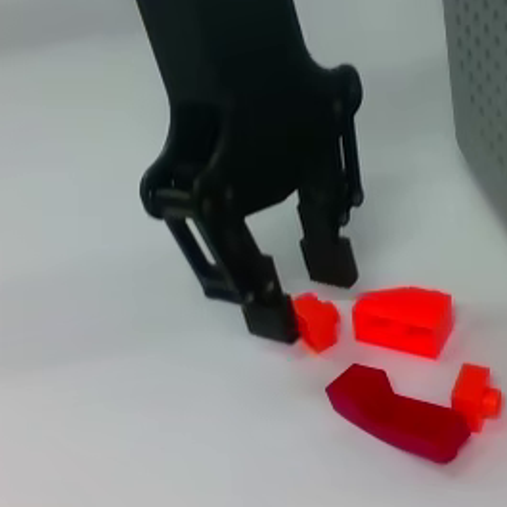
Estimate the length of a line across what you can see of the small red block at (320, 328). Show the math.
Real span ≈ 2.0 cm
Endpoints: (312, 294), (326, 348)
Span in the image = √((326 − 312)² + (348 − 294)²) = 56 px
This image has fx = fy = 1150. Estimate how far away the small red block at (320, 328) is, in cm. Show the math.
Depth = focal length × real span ÷ span in the image = 1150 × 2.0 ÷ 56 = 41.1 cm
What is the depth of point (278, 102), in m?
0.37
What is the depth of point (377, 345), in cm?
41.8
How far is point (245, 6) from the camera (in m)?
0.35
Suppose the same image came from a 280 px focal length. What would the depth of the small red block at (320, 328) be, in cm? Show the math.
Depth = focal length × real span ÷ span in the image = 280 × 2.0 ÷ 56 = 10.0 cm
